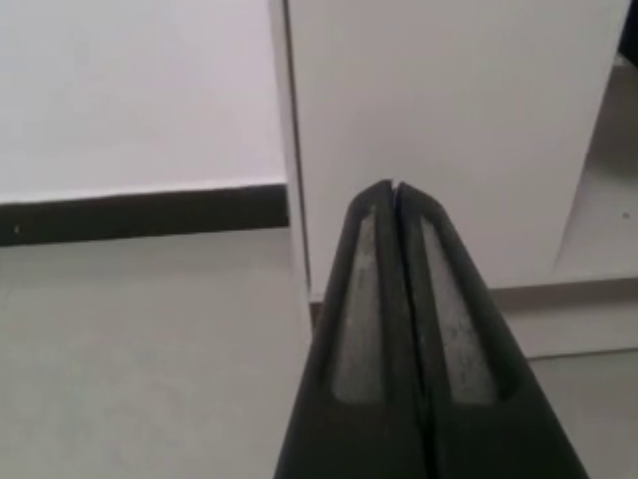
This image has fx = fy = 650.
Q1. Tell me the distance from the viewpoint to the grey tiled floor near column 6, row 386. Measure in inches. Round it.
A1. 25

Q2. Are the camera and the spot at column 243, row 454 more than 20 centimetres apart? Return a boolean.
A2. True

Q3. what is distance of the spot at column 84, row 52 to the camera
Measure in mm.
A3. 641

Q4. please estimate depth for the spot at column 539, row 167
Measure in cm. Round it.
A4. 48

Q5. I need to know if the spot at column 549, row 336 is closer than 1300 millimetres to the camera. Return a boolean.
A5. True

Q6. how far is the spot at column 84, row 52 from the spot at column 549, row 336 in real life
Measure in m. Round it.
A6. 0.55

